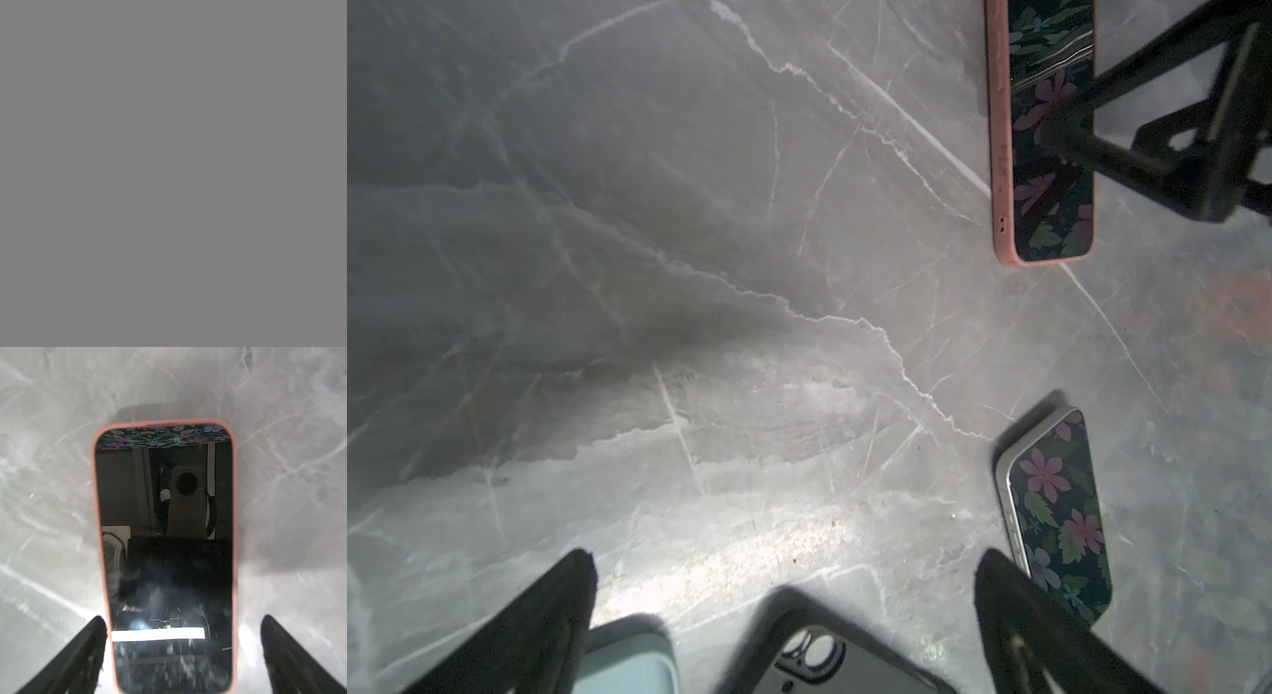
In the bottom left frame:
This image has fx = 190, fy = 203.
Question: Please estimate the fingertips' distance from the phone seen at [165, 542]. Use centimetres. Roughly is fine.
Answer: 4 centimetres

